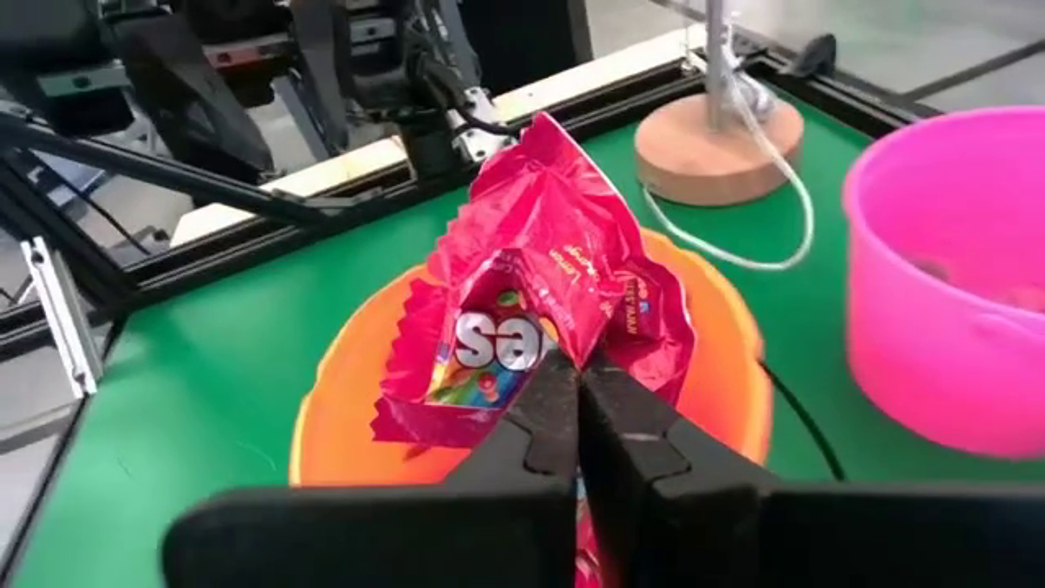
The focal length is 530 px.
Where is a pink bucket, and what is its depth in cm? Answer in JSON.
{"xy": [944, 182], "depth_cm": 27.9}
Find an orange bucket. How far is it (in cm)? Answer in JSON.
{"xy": [338, 458], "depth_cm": 20.7}
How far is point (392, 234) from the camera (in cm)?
52.6
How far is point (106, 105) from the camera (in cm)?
24.7
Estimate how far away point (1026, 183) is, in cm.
27.0
